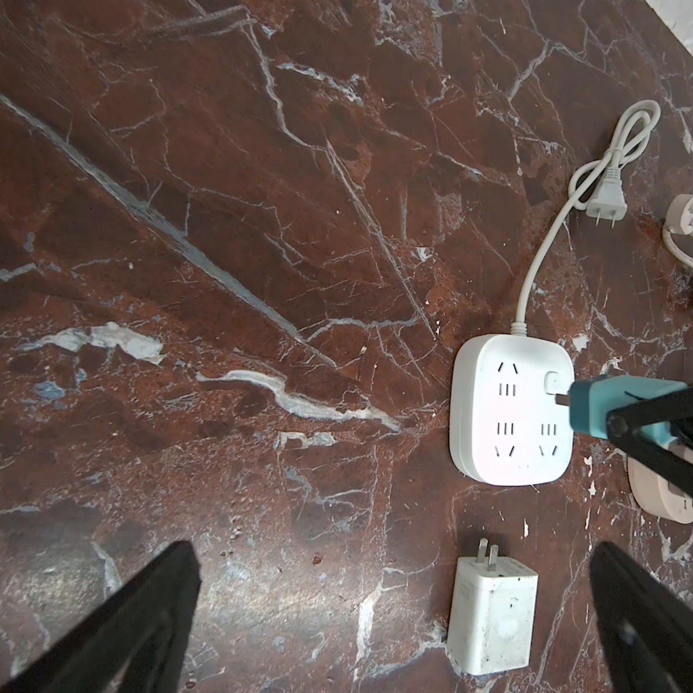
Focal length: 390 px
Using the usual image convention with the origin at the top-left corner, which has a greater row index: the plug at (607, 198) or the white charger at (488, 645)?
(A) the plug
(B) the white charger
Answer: (B) the white charger
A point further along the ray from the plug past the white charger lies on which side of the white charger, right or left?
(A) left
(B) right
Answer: (A) left
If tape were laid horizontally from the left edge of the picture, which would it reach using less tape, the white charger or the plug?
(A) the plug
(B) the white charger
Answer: (B) the white charger
